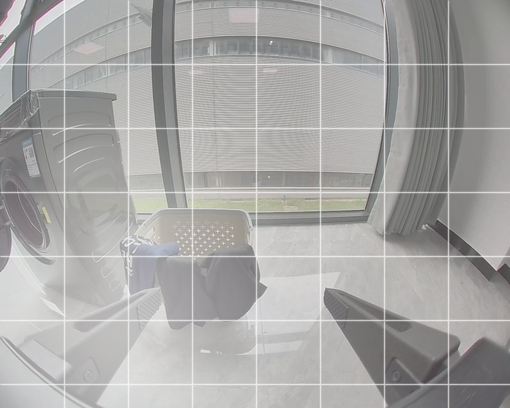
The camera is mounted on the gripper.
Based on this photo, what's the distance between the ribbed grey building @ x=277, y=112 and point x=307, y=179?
49.2 centimetres or so.

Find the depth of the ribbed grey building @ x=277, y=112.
Its depth is about 100.2 centimetres.

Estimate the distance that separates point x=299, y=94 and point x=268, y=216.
Estimated: 83.3 centimetres.

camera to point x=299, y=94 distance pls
96.2 centimetres, roughly.

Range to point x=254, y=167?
Approximately 114.0 centimetres.

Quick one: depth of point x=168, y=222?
Around 66.5 centimetres.

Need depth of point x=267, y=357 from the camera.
Maybe 48.0 centimetres.

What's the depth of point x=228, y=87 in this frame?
I'd say 90.8 centimetres.

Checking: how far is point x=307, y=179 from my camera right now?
The camera is 121.2 centimetres from point x=307, y=179.

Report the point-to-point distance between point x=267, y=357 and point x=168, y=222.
I'd say 62.1 centimetres.

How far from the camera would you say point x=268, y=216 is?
125.2 centimetres.

